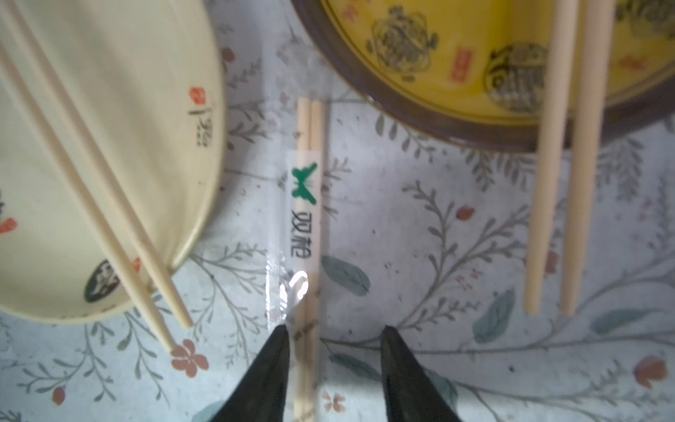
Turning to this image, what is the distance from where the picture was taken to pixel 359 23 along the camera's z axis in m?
0.08

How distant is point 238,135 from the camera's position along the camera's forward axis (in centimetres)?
9.5

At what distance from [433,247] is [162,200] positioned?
11.0cm

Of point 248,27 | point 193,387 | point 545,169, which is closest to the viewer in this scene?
point 545,169

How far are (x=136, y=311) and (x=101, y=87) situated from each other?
0.09m

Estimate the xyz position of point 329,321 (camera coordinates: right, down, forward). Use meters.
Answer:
(-0.002, 0.045, 0.100)

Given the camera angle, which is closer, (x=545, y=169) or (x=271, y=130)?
(x=545, y=169)

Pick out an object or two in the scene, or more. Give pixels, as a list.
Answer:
- clear sleeve (277, 277)

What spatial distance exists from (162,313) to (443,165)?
136mm

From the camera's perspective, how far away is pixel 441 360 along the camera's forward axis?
9.6cm

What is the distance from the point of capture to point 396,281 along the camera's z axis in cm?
9.5

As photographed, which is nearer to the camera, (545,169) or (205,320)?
(545,169)

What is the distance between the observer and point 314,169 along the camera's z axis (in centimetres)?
9.3

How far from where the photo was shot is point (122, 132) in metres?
0.10

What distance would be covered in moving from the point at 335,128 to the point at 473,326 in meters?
0.09

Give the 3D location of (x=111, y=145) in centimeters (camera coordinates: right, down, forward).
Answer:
(-9.3, -2.4, 9.7)

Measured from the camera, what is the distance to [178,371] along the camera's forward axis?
0.365ft

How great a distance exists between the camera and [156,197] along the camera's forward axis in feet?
0.32
